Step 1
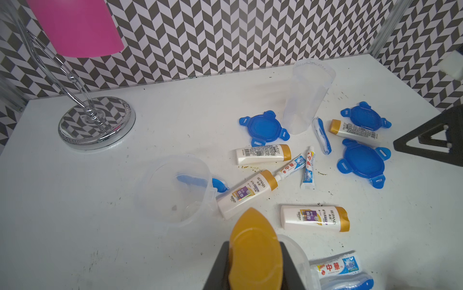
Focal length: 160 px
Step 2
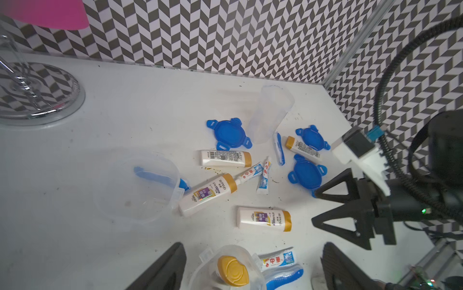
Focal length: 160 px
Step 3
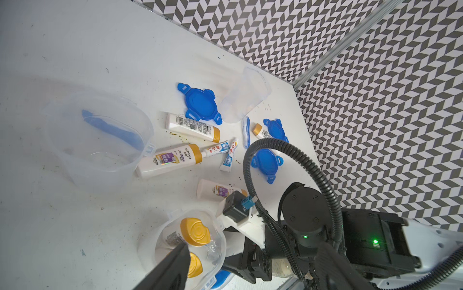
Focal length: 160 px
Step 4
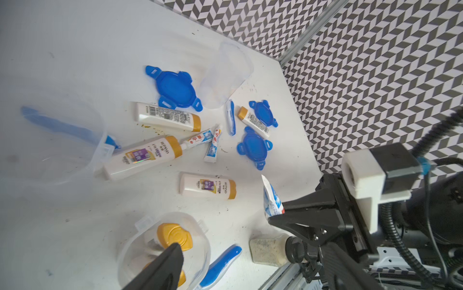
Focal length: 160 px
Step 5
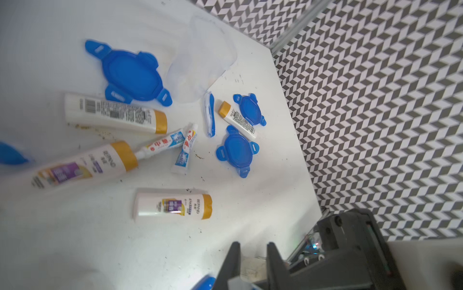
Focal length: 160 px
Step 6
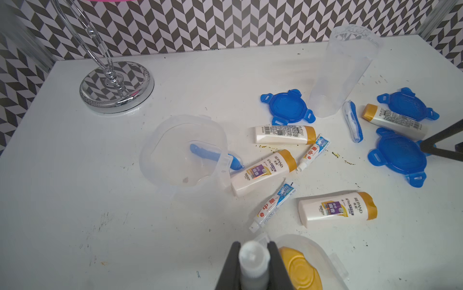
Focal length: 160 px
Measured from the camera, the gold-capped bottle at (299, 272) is 126 mm away.
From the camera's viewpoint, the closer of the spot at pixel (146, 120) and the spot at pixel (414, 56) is the spot at pixel (146, 120).
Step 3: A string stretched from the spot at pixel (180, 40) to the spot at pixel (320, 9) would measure 505 mm.
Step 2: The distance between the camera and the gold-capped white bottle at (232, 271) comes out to 188 mm.
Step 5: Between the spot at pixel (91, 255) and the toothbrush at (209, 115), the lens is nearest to the spot at pixel (91, 255).
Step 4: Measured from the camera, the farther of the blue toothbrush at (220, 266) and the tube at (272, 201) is the blue toothbrush.
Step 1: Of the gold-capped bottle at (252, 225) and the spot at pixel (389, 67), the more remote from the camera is the spot at pixel (389, 67).
